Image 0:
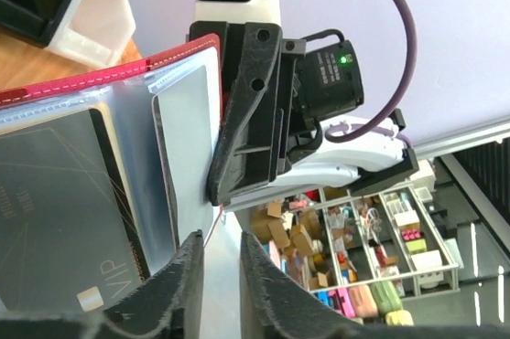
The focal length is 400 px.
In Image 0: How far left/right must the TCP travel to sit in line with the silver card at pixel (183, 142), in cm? 1.8 centimeters to the left.
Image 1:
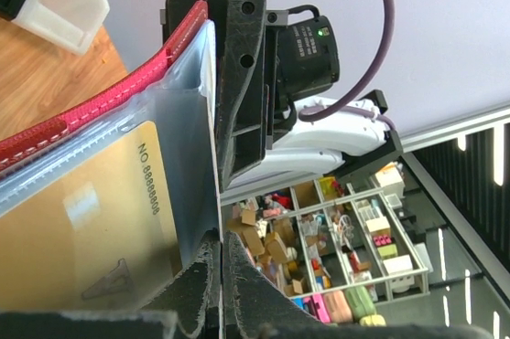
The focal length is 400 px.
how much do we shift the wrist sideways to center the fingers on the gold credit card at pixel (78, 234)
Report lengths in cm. 3.7 centimeters to the left.
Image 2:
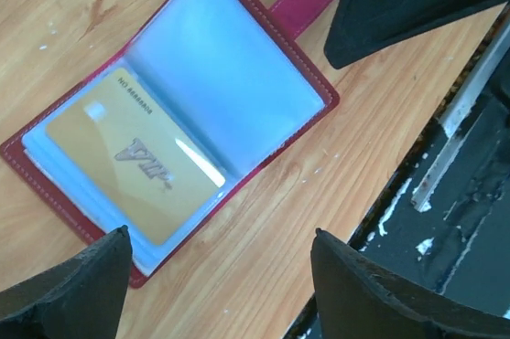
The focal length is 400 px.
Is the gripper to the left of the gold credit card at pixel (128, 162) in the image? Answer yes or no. No.
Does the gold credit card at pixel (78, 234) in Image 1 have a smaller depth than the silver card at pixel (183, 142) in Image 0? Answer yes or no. Yes.
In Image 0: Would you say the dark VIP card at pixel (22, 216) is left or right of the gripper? Left.
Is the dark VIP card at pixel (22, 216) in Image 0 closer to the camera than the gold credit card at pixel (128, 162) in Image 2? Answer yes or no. Yes.
